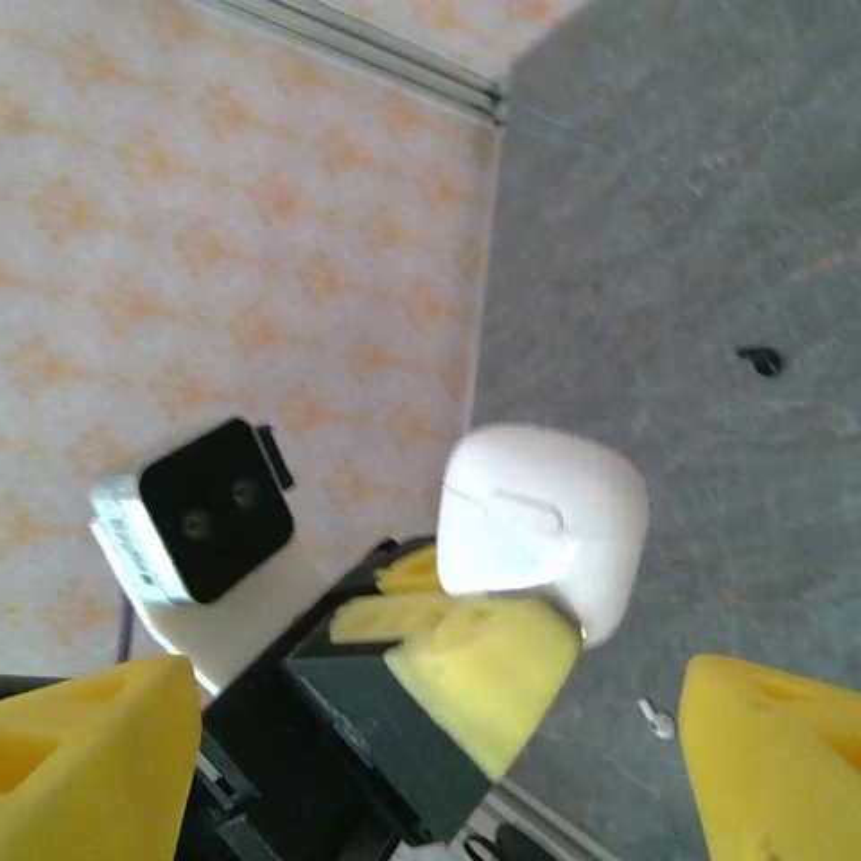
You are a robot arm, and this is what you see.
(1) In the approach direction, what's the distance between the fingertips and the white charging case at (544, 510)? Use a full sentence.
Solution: In the pointing direction, the distance still to close between the jaws and the white charging case at (544, 510) is 50 mm.
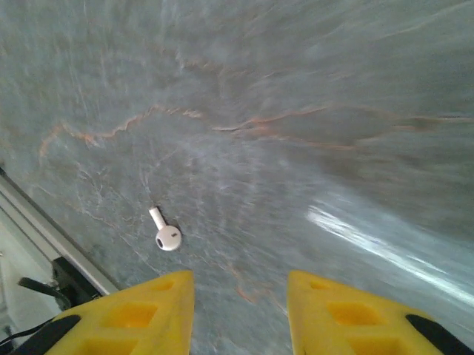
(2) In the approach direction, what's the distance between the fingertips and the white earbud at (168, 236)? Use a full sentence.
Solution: In the pointing direction, the distance still to close between the jaws and the white earbud at (168, 236) is 82 mm.
